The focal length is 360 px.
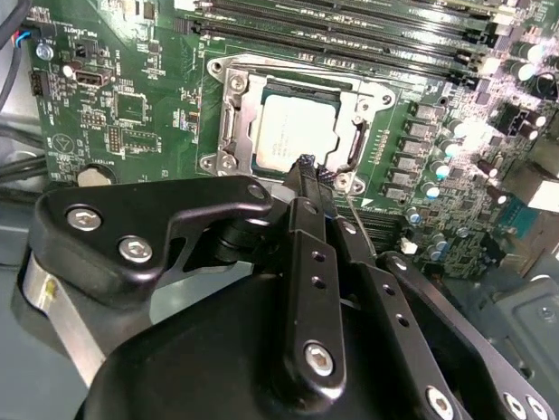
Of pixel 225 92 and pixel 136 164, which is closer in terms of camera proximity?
pixel 225 92

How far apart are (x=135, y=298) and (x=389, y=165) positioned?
18.2 cm

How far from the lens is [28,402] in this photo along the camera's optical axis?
0.482 ft

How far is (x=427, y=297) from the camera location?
10.4cm

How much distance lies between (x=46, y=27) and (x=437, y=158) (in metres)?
0.224

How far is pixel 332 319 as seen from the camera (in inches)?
2.86

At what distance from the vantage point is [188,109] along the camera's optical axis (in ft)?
0.653

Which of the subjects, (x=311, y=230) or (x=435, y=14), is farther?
(x=435, y=14)

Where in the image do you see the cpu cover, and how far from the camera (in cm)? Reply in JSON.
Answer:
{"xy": [229, 105], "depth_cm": 19.2}

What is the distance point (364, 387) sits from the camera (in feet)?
0.229

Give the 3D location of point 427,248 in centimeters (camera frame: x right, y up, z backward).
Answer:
(10.4, -2.7, -25.3)

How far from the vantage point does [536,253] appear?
22.1cm

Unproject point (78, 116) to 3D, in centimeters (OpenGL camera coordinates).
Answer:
(-11.3, 5.3, -20.0)

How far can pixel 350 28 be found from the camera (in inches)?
6.95

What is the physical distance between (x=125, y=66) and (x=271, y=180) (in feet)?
0.328

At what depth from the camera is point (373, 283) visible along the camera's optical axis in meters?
0.092

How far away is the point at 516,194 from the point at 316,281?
188 millimetres

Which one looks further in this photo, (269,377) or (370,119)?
(370,119)
